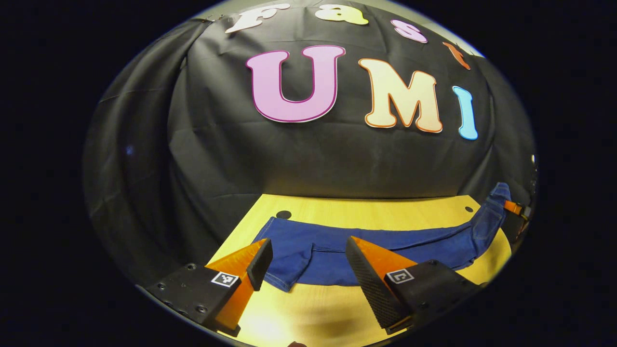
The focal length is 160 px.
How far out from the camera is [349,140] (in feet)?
1.51

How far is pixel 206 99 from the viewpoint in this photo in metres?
0.42

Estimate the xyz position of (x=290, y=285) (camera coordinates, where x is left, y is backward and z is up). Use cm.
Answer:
(3.7, -24.7, -26.0)

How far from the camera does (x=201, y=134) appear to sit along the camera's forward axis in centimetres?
49.9

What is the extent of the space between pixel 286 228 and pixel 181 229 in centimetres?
63.0

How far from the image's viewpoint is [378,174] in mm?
512

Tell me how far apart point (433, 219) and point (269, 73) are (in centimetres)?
78.2

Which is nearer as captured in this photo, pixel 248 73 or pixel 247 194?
pixel 248 73

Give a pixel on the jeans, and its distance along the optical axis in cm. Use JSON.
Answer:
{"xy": [335, 262], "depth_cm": 30.7}

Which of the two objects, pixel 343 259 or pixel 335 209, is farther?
pixel 335 209

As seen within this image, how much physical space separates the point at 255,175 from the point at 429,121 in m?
0.70

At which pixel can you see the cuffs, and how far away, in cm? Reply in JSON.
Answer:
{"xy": [277, 240], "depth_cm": 39.4}

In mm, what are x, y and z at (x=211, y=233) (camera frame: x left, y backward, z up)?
(572, -727, -391)

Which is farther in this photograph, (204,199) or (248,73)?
(204,199)

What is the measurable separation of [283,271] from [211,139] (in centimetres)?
57.0

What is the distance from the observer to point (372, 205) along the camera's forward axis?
1.775 ft

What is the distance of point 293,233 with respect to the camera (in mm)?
422

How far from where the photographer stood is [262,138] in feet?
1.62

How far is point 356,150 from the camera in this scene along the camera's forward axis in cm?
47.5
